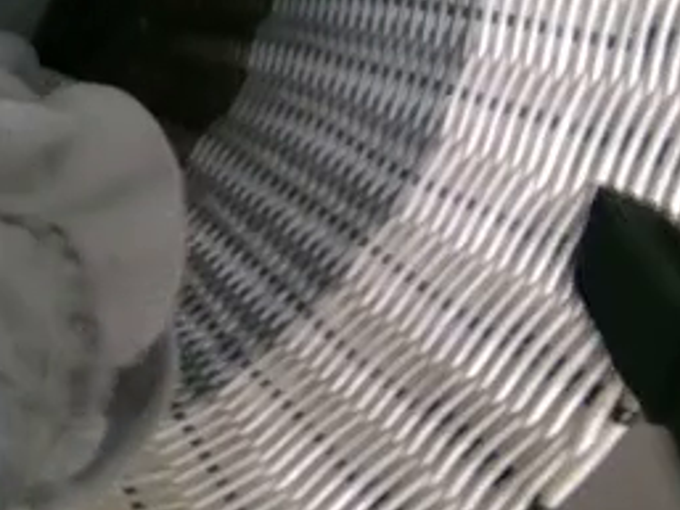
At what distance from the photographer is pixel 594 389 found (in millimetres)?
292

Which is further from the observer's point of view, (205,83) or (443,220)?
(205,83)

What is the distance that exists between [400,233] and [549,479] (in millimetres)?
120

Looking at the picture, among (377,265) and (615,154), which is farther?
(377,265)

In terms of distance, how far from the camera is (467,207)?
0.35 meters

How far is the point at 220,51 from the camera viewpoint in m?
0.48

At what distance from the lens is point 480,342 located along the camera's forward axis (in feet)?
1.06

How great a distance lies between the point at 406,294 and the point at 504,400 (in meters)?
0.06

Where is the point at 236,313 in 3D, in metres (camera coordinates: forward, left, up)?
(0.396, 0.049, -0.027)

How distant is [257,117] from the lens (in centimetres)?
44.9

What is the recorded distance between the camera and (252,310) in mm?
393

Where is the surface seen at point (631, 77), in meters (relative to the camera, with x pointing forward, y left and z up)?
(0.303, -0.096, 0.060)

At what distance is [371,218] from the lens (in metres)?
0.38

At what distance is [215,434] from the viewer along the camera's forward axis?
35.7 cm

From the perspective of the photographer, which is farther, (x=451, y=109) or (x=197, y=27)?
(x=197, y=27)

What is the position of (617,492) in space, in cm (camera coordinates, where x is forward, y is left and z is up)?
(81.3, -24.3, -21.2)

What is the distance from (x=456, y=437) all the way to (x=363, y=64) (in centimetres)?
18.2

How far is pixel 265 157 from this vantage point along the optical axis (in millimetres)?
433

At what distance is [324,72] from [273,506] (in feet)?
0.69

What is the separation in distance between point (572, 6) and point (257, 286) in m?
0.18

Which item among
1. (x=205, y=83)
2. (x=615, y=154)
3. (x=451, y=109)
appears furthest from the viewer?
(x=205, y=83)

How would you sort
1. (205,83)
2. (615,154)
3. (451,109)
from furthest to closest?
(205,83), (451,109), (615,154)
